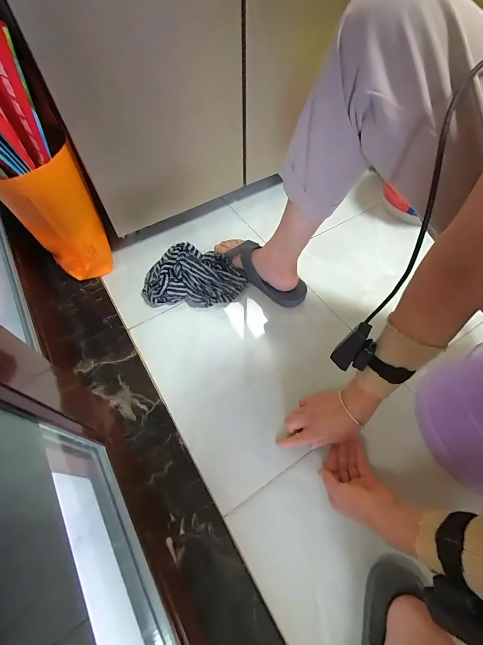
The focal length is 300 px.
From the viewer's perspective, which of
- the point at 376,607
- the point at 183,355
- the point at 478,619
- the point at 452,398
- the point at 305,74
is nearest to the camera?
the point at 478,619

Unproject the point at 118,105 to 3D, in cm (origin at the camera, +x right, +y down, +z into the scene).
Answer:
(-18.9, -33.4, 46.2)

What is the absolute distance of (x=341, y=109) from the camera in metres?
0.363

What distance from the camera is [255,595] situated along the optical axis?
423 mm

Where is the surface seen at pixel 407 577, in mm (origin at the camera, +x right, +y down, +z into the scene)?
(221, 339, 399)

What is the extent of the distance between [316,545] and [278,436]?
0.523ft

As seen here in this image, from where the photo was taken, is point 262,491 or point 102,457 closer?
point 102,457

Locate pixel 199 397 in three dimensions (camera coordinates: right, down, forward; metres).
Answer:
(-0.078, 0.139, 0.556)

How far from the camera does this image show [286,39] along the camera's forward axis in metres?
0.575

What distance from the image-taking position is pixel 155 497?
0.457 meters

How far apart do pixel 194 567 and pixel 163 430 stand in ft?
0.652

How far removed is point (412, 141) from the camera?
0.323m

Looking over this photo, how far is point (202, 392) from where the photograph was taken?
1.840ft

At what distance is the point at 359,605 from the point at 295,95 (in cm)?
96.8

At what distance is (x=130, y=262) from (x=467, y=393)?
733 millimetres

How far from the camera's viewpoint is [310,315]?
0.646m

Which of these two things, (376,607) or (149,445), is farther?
(149,445)

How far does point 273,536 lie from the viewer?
44.8 cm

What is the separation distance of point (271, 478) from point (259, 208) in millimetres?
701

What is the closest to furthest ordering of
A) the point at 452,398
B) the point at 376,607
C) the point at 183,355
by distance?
the point at 376,607
the point at 452,398
the point at 183,355

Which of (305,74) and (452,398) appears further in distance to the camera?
(305,74)

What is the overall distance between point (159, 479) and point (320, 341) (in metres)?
0.381

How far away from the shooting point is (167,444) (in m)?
0.509
